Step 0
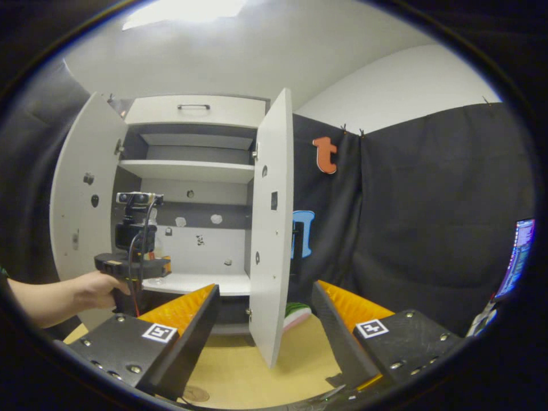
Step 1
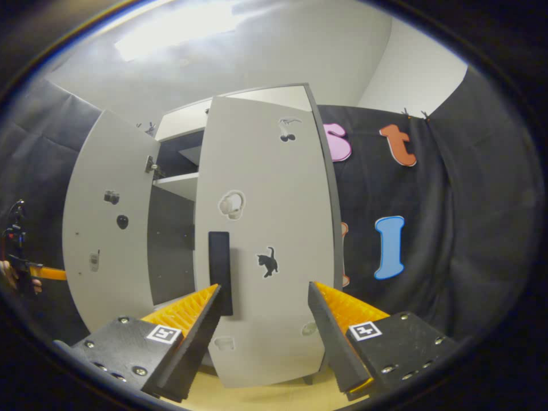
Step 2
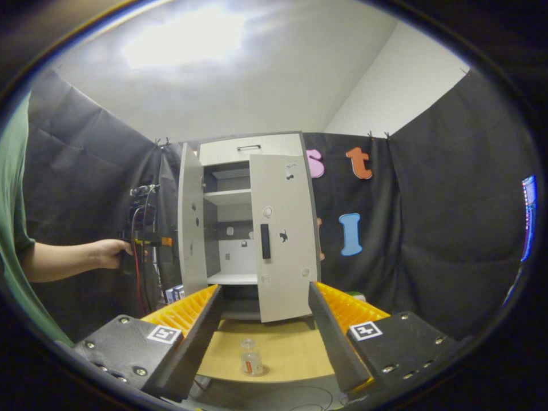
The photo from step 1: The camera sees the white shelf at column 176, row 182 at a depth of 19.4 inches.
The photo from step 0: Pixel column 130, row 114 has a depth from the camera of 16.0 inches.
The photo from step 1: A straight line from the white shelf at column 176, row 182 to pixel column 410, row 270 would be 40.0 inches long.
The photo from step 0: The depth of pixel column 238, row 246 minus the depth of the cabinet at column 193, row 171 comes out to 8.3 inches.
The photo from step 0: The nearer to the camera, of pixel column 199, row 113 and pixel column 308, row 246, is pixel column 199, row 113.
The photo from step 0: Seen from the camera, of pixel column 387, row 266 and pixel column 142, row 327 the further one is pixel column 387, row 266.
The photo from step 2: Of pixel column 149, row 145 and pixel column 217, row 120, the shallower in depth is pixel column 149, row 145.
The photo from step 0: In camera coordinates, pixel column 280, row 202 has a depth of 13.3 inches.
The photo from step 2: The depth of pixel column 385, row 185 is 45.6 inches.
